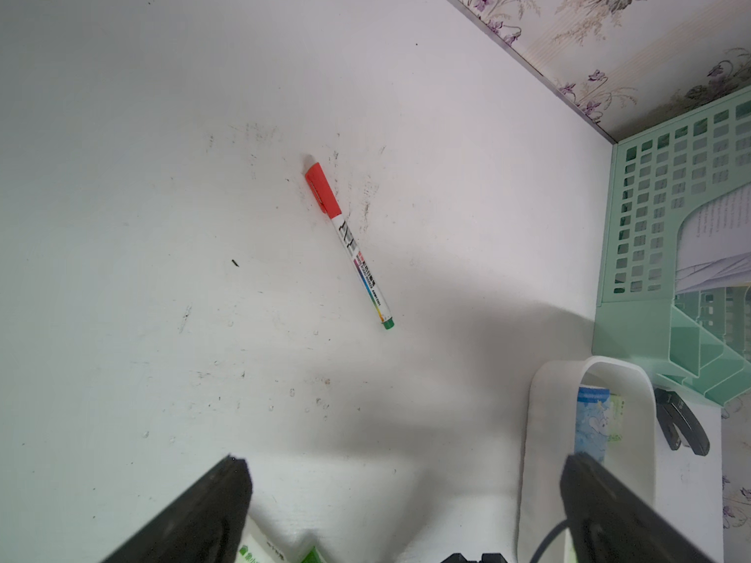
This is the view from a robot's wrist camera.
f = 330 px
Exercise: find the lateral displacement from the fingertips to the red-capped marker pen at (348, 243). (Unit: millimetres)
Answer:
50 millimetres left
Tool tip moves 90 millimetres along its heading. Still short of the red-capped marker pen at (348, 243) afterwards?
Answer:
Yes
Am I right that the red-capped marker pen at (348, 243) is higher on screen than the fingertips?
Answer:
Yes
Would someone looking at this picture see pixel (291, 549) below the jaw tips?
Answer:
Yes
